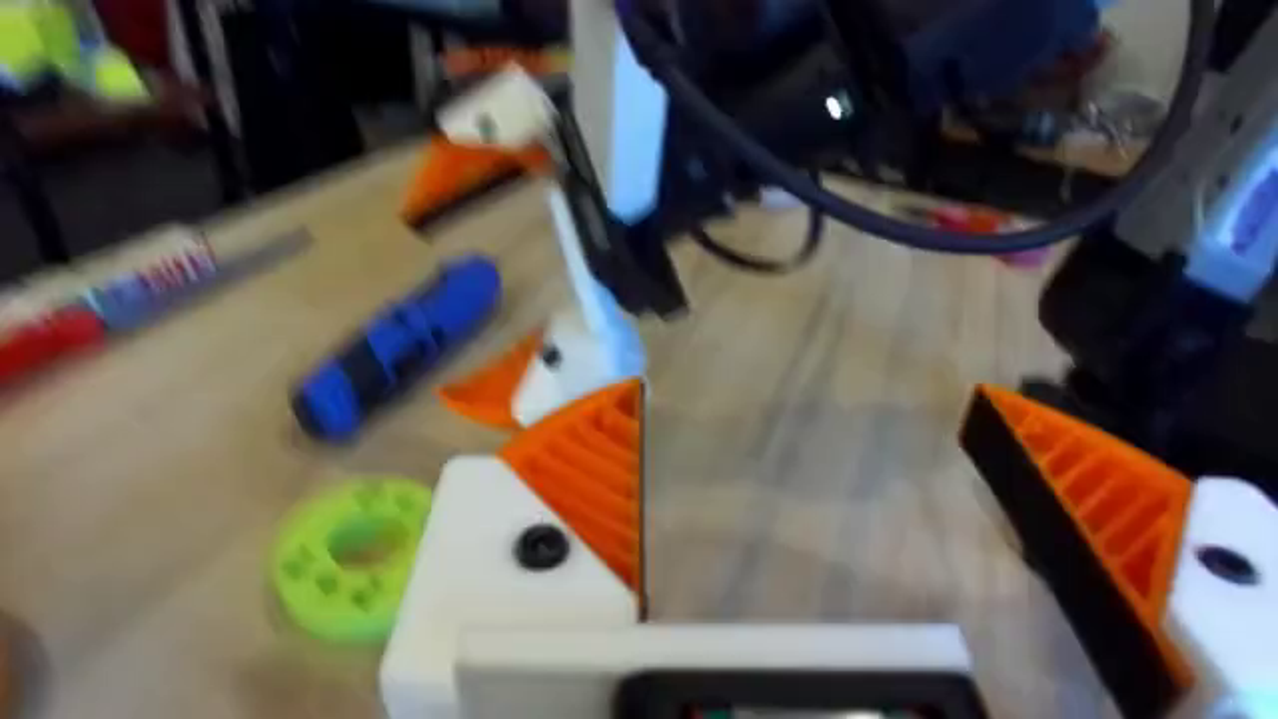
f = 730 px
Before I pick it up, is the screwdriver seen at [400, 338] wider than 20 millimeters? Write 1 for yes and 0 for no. 1
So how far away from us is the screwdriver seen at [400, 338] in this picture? I'd estimate 0.48 meters.
